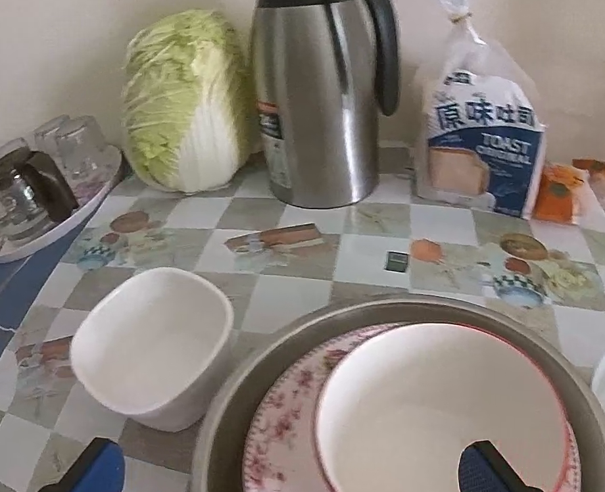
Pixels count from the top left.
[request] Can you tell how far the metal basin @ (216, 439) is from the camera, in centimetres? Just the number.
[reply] 19.0
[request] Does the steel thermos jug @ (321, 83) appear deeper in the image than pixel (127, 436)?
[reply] yes
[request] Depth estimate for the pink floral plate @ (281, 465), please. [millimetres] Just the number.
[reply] 195
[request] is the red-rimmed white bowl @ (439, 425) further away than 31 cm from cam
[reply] no
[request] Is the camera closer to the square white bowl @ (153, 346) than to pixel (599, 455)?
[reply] no
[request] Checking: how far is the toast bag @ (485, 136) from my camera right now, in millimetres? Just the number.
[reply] 351
